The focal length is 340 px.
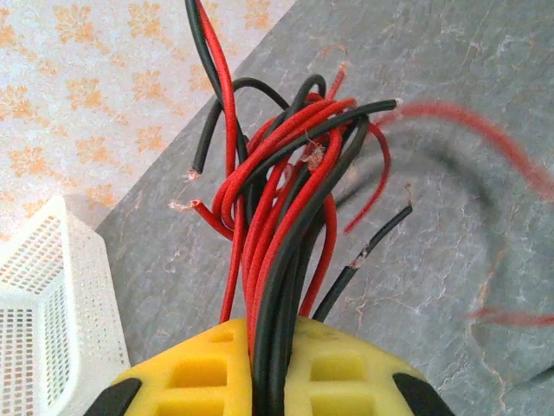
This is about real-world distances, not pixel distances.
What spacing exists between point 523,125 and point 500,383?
227mm

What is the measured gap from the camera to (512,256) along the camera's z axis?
0.917ft

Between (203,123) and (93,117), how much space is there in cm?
17.6

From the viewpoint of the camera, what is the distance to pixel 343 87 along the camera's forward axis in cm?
45.6

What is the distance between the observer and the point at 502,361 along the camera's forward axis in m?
0.257

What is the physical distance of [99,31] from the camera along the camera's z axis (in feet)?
1.579

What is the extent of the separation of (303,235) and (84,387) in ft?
1.316

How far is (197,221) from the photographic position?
503mm

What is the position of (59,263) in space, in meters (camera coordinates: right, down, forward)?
(-0.393, 0.101, 0.622)

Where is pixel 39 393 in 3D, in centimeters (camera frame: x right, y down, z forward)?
(-36.6, 28.9, 53.0)

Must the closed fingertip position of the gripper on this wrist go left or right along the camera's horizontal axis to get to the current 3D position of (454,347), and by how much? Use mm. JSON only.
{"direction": "right", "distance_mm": 147}

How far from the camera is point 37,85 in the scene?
0.481 metres

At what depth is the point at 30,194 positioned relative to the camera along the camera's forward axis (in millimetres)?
559

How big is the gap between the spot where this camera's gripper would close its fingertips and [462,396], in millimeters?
248

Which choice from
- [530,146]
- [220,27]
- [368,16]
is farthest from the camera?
[220,27]

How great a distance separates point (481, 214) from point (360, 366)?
291 mm

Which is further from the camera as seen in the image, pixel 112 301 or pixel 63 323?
pixel 63 323

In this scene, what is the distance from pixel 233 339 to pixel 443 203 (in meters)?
0.305

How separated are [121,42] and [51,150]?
7.98 inches

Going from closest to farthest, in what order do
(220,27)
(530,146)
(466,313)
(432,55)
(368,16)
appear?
(466,313), (530,146), (432,55), (368,16), (220,27)

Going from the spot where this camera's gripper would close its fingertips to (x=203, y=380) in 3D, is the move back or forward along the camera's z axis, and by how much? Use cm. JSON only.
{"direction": "back", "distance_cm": 2.1}

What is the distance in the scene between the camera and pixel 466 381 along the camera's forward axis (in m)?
0.263

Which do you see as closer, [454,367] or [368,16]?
[454,367]

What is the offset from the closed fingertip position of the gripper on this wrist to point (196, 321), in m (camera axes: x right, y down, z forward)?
(-0.097, 0.107, 0.337)

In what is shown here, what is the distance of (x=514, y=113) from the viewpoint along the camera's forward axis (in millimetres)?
323

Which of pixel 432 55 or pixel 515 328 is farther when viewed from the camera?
pixel 432 55

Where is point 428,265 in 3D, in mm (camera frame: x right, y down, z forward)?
(143, 52, 311)
